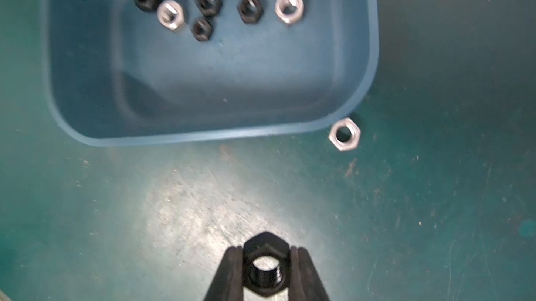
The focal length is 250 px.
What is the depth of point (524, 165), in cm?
19.7
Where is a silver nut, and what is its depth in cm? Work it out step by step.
Pixel: (170, 12)
Edge pixels: (160, 4), (182, 25)
Apparent span = sqrt((182 - 160)**2 + (25 - 4)**2) = 30 px
Real span ~ 2.9 cm
Distance = focal length * real span / apparent span = 250 * 2.9 / 30 = 24.2 cm
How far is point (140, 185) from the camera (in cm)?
25.1
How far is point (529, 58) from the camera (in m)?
0.199
